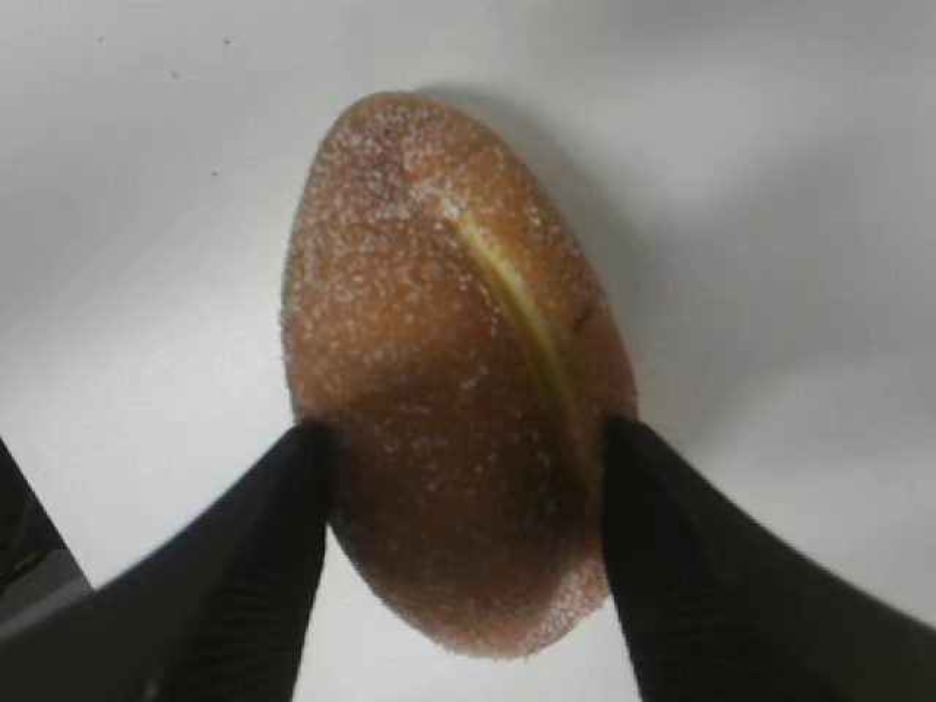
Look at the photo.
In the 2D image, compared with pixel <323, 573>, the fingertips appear higher.
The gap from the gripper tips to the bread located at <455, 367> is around 2.2 cm.
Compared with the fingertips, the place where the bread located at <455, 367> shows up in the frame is higher.
